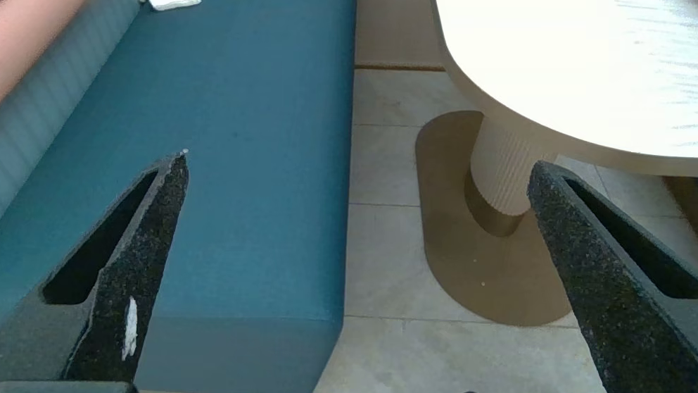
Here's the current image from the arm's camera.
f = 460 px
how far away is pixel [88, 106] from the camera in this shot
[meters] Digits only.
0.786

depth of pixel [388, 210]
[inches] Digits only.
47.7

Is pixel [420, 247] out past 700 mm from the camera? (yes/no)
Yes.

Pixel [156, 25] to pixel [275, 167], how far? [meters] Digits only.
0.516

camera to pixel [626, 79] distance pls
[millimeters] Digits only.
412

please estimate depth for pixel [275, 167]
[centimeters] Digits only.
70.3

